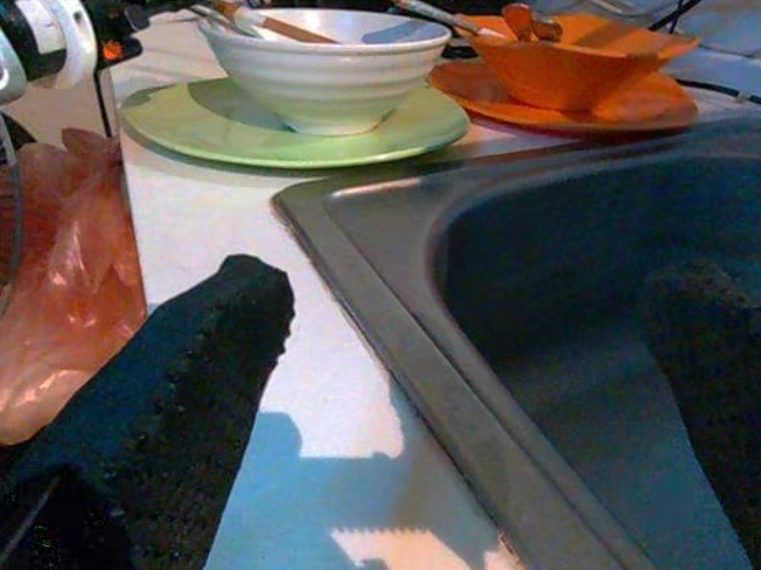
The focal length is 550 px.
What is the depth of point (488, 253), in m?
0.33
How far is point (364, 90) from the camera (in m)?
0.34
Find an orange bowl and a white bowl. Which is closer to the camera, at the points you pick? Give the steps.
Orange bowl: at (600, 56), depth ≈ 38.8 cm
White bowl: at (324, 88), depth ≈ 33.1 cm
Compare the depths: 33.1 < 38.8
Closer: white bowl
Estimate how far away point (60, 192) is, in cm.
52.8
